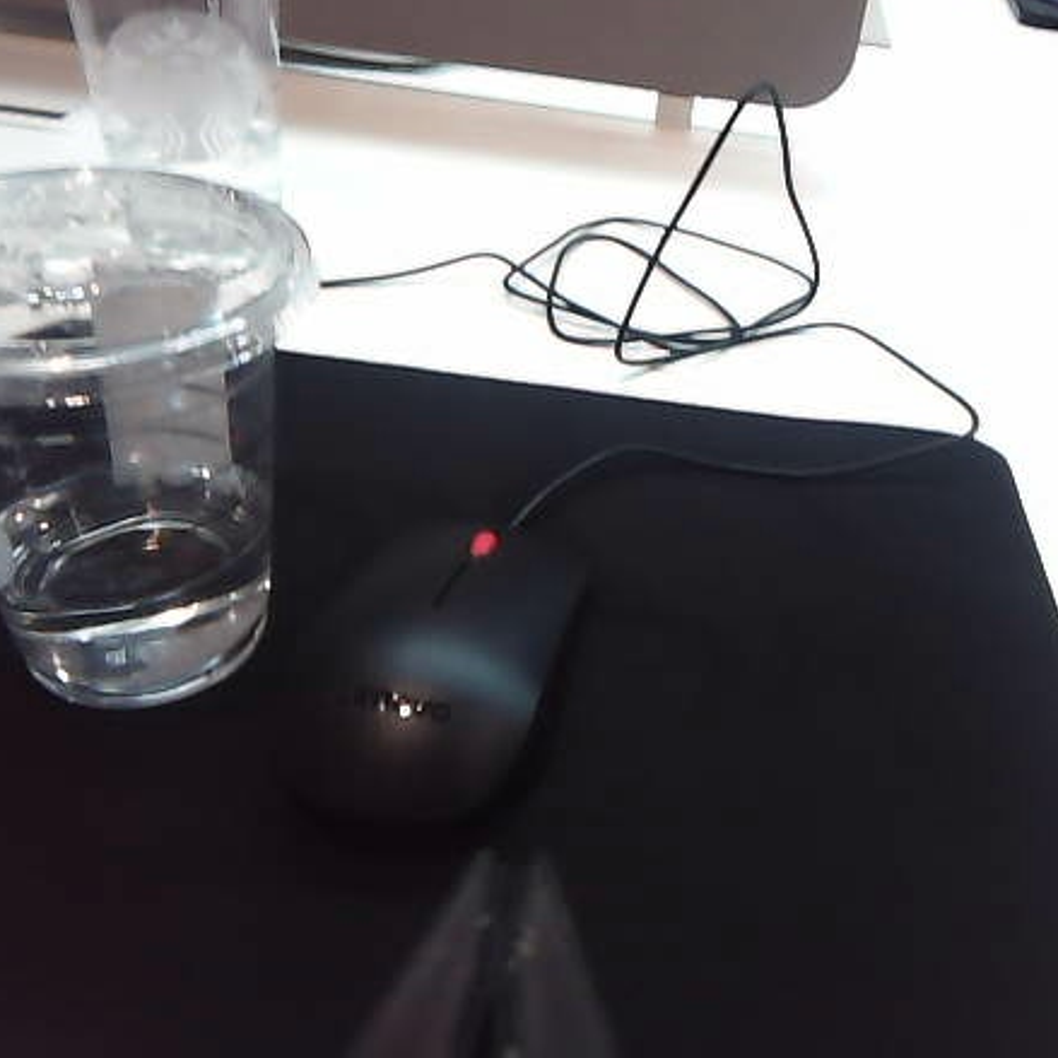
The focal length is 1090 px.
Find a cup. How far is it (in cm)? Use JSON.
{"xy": [102, 456], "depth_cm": 21.8}
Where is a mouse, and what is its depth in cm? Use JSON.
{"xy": [425, 683], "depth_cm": 24.5}
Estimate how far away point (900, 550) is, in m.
0.346
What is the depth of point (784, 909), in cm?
23.8
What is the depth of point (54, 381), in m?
0.199
